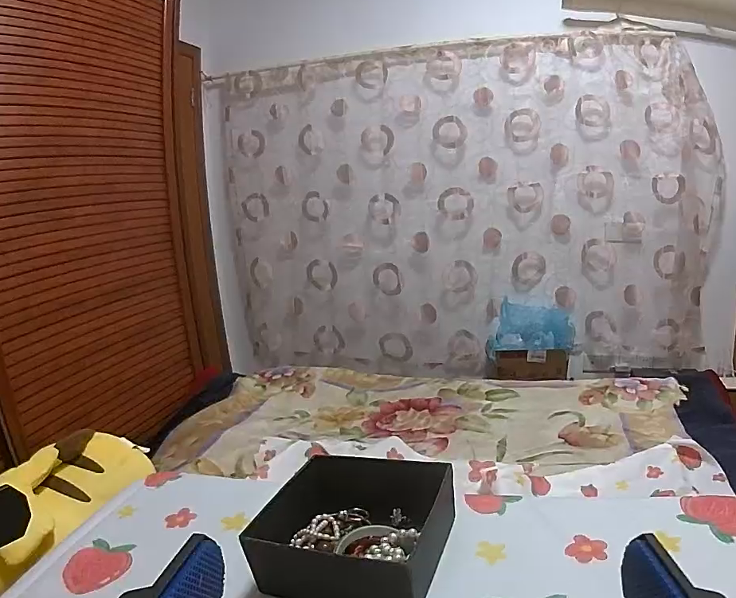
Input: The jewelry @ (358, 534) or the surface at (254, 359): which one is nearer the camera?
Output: the jewelry @ (358, 534)
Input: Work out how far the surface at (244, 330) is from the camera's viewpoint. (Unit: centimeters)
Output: approx. 253.7 cm
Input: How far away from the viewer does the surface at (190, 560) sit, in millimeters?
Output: approx. 90 mm
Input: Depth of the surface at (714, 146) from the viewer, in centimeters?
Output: approx. 170.7 cm
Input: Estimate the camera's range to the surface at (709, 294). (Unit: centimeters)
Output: approx. 184.1 cm
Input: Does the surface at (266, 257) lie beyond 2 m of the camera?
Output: yes
